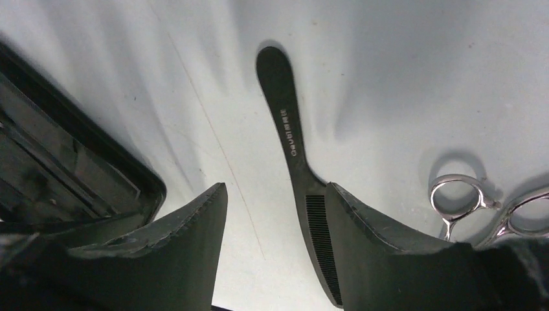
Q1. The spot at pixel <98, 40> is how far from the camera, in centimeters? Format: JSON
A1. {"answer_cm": 19.7}

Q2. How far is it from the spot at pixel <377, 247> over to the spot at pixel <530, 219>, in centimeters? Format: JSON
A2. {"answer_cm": 11.2}

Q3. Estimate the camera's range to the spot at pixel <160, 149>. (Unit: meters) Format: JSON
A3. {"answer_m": 0.228}

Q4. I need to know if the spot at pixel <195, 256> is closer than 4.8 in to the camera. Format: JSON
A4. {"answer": true}

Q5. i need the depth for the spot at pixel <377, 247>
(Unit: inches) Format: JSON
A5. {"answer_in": 2.9}

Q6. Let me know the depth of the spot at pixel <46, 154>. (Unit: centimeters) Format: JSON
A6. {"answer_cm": 29.9}

